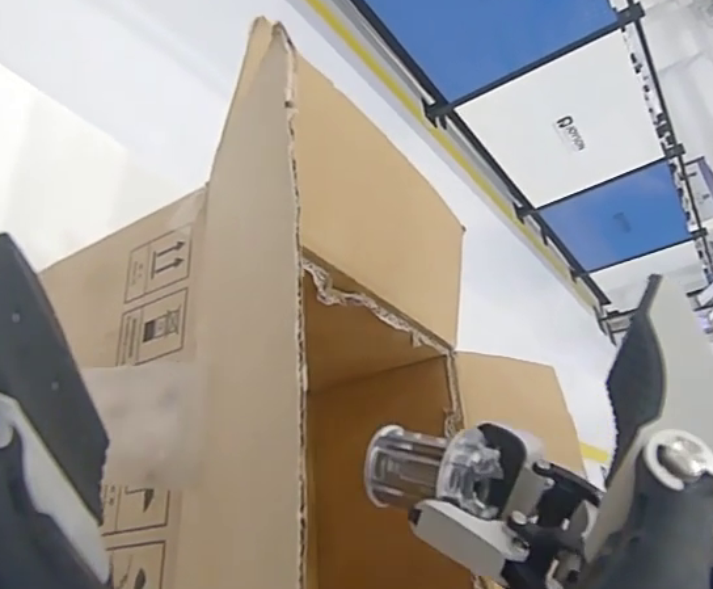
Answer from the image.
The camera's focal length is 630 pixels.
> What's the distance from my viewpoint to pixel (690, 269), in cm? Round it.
508
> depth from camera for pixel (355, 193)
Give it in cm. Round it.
44
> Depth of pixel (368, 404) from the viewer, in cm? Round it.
58
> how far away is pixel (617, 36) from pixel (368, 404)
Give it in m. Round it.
2.97
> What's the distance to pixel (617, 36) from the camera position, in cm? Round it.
292
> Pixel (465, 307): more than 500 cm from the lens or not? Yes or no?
no
